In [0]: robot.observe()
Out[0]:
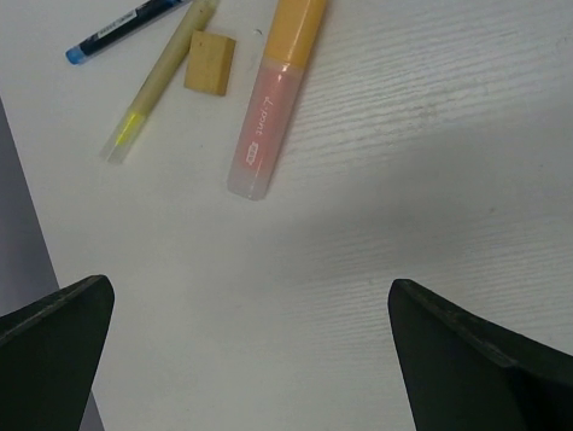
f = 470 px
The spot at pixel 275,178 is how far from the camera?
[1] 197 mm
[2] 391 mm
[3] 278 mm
3
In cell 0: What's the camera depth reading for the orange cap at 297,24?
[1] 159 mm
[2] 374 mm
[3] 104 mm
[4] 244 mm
4
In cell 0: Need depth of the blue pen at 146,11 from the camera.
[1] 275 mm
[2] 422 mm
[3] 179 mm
1
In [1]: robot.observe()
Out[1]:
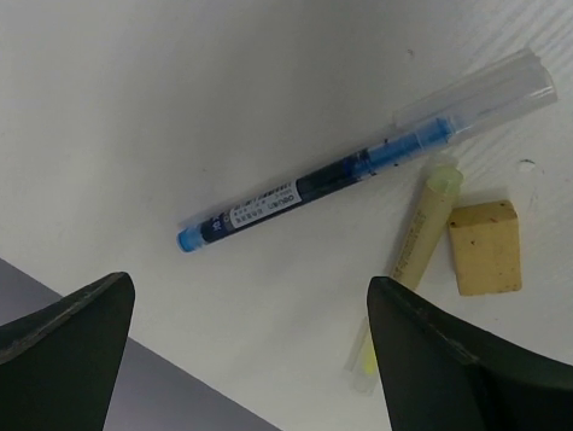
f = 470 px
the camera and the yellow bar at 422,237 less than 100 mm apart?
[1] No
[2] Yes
1
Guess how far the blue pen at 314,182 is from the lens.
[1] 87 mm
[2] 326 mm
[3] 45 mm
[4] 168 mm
4
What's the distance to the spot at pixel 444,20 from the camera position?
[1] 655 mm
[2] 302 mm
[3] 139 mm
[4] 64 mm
3
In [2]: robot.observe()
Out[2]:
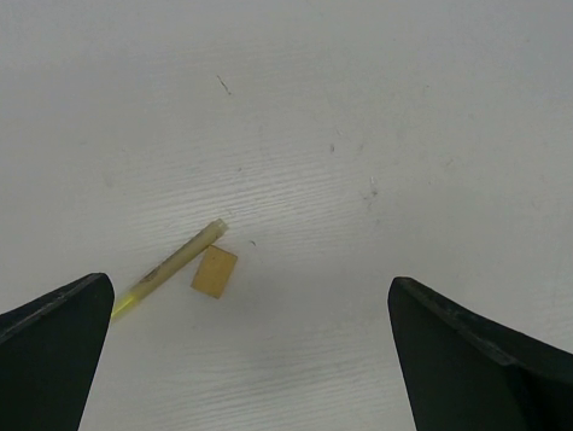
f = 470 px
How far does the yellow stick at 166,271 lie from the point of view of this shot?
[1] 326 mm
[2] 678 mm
1
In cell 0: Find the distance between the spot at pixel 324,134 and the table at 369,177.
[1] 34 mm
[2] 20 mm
1
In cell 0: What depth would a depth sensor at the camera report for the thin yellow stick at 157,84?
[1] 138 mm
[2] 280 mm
2
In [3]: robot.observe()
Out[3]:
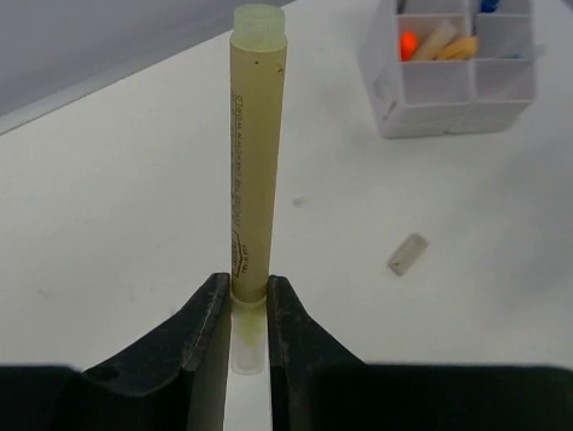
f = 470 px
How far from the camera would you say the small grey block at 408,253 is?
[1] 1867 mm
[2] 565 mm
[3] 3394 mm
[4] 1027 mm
2
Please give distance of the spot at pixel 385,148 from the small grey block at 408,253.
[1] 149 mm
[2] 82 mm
1
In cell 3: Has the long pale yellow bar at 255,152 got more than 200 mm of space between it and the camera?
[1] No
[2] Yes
1
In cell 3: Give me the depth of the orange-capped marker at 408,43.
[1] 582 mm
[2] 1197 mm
1
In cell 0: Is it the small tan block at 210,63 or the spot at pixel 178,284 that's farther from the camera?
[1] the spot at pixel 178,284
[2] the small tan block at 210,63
1
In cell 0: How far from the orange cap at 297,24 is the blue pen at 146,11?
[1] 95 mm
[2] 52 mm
1
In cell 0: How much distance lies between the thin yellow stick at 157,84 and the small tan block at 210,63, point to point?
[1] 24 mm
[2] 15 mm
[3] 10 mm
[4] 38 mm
4
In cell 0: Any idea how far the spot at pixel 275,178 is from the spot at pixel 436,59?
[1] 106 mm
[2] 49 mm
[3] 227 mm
1
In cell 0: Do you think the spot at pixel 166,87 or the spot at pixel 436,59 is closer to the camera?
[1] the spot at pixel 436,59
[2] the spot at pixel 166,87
1
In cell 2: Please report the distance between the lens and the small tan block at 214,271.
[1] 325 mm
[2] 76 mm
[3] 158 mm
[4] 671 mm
1
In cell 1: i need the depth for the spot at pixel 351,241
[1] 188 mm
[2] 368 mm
1
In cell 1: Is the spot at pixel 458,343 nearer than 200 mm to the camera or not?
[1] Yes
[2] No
1
